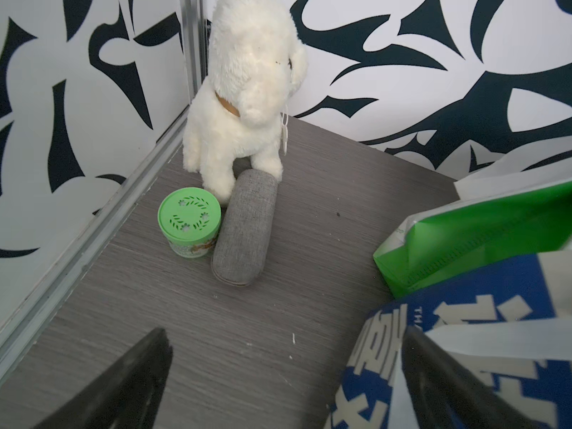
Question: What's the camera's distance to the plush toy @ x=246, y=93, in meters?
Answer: ~0.227 m

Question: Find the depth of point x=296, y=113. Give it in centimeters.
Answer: ~50.5 cm

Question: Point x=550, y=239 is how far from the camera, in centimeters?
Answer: ~19.3 cm

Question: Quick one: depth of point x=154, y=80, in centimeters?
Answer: ~37.4 cm

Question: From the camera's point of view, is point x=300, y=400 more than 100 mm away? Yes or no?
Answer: yes

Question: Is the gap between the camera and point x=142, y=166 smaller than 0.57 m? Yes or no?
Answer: yes

